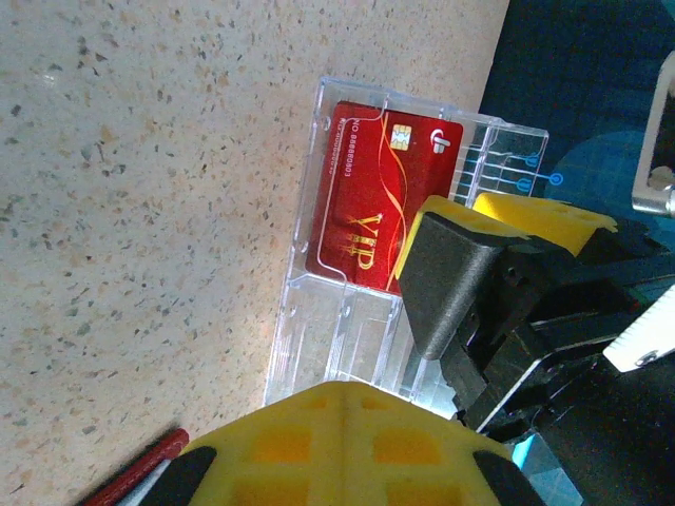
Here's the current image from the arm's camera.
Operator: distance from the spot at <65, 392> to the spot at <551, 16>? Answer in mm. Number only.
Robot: 709
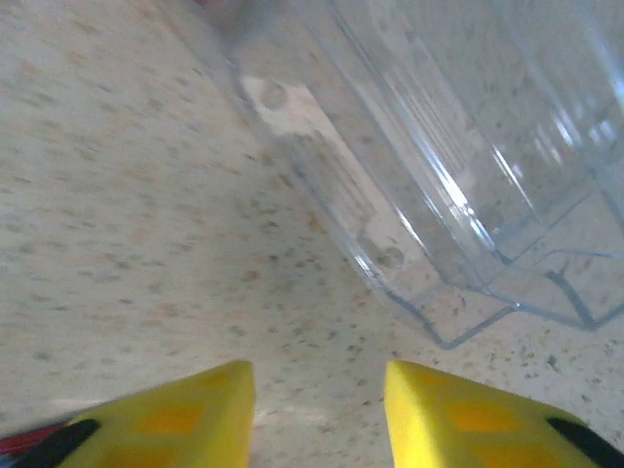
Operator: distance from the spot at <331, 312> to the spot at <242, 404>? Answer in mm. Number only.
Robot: 50
